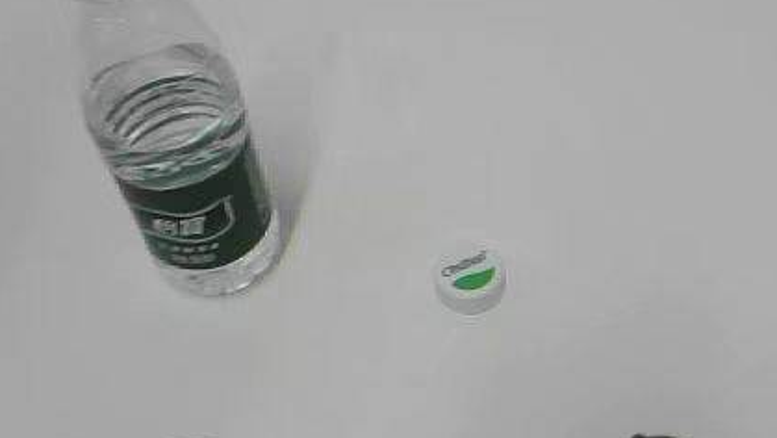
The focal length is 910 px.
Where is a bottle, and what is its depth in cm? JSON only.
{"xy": [164, 108], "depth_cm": 33.3}
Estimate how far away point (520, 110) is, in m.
0.472
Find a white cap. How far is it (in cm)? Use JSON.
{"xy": [470, 273], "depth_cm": 39.9}
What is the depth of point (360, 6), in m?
0.520
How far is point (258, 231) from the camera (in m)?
0.393
